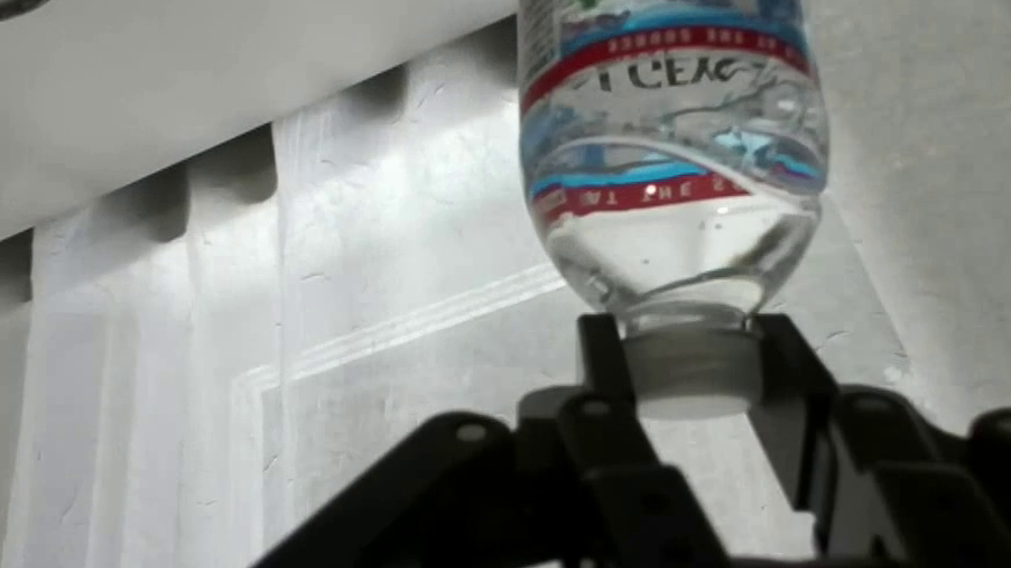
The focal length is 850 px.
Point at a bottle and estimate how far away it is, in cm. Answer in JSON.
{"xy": [670, 99], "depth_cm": 15.3}
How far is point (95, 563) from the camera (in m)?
0.411
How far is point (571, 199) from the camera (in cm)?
15.9
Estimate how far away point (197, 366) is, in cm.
43.6
